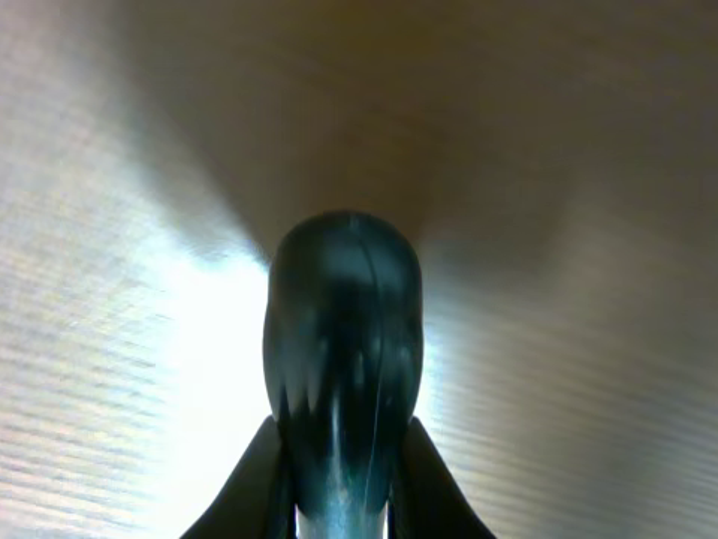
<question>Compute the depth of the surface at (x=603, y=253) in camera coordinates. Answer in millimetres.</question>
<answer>100 mm</answer>
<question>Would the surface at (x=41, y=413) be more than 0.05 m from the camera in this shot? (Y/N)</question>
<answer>Y</answer>
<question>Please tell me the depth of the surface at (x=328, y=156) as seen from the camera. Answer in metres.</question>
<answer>0.087 m</answer>
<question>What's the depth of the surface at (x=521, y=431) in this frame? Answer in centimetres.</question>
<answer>12.8 cm</answer>
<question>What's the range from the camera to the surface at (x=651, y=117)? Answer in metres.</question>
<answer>0.086 m</answer>
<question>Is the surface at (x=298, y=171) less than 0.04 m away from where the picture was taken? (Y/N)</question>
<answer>N</answer>
